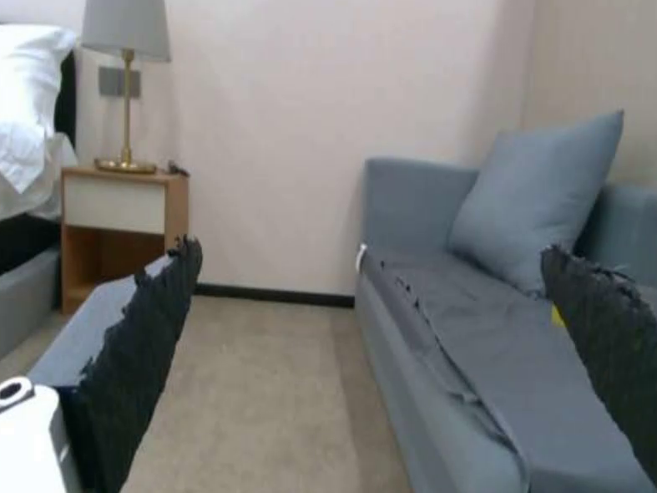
What's the camera's distance to the spot at pixel (205, 359), in feet?
4.7 ft.
what is distance of the spot at pixel (528, 276) to the camera
[feet]
4.1 ft.
Please give distance of the spot at pixel (151, 253) from the spot at pixel (515, 32). [feet]
6.3 ft.
Now find how far the spot at pixel (205, 359) is from the spot at pixel (54, 121). [feet]
3.5 ft.
Roughly how far is the spot at pixel (226, 97) from the spot at pixel (528, 276) in the actual scene, in feet?
4.6 ft.
Is the spot at pixel (226, 97) less than 3 ft from the camera?
No.
